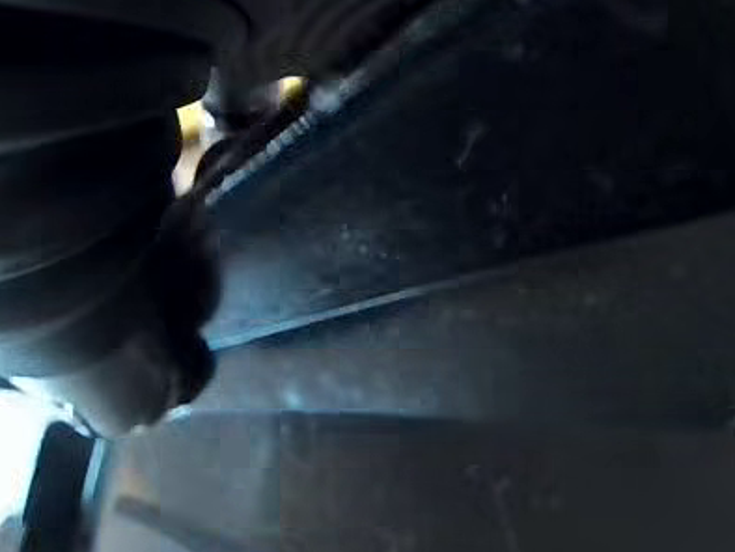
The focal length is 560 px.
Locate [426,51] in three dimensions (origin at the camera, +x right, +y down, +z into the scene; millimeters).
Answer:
(6, -25, 68)

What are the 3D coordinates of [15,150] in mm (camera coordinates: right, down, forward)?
(-37, -14, 56)

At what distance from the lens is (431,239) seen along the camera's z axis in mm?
83

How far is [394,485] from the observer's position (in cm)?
8.7

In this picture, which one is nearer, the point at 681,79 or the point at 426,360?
the point at 681,79

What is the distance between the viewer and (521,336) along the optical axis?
7.4 centimetres

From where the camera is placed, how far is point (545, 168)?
0.07 m

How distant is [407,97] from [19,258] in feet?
0.17

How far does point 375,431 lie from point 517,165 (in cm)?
4.6

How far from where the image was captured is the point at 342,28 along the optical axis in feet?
0.24

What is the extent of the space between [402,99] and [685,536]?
0.06 meters

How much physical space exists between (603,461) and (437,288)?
3.0 centimetres

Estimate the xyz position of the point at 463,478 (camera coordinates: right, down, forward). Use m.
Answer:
(0.013, 0.028, 0.079)

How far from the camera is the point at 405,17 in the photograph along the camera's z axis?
7.0 centimetres

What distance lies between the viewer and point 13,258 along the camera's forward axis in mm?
60

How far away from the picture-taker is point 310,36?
0.07m

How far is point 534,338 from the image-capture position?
7.3 cm

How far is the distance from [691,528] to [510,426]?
0.069 feet
